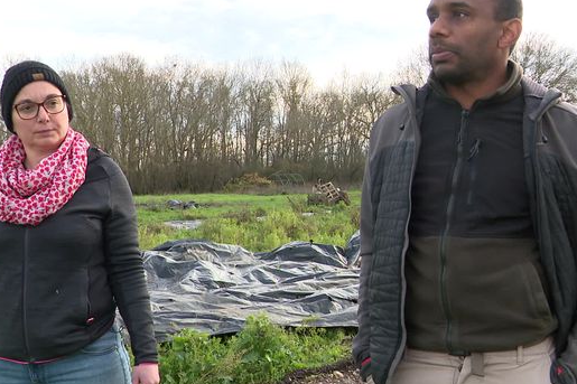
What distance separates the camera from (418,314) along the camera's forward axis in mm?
2263

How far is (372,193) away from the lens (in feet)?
8.15

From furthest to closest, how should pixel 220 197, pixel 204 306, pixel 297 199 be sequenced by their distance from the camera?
pixel 220 197
pixel 297 199
pixel 204 306

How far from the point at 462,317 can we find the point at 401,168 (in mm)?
514

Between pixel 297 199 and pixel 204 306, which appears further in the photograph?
pixel 297 199

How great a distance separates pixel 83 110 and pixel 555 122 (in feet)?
138

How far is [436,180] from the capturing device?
2277 mm

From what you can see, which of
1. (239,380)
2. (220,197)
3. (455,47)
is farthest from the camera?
(220,197)

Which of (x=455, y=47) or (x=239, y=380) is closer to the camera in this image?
(x=455, y=47)

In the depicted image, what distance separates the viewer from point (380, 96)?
48.9 m

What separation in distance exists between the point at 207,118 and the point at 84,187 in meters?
47.2

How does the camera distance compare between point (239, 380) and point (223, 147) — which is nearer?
point (239, 380)

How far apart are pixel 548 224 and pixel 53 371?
1.75 m

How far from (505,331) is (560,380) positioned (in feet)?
0.69

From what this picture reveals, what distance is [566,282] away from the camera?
7.13 feet

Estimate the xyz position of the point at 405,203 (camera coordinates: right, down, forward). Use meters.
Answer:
(0.38, 0.04, 2.25)

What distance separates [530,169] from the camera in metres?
2.15

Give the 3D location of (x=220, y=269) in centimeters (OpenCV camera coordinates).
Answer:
(-95, 108, 979)

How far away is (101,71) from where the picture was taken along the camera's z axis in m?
43.6

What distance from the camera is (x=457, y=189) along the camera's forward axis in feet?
7.30

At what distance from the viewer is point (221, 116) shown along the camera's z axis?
163 ft

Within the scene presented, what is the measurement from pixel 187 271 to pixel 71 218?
714 centimetres

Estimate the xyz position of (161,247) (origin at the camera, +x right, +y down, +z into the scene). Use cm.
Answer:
(-204, 90, 1134)
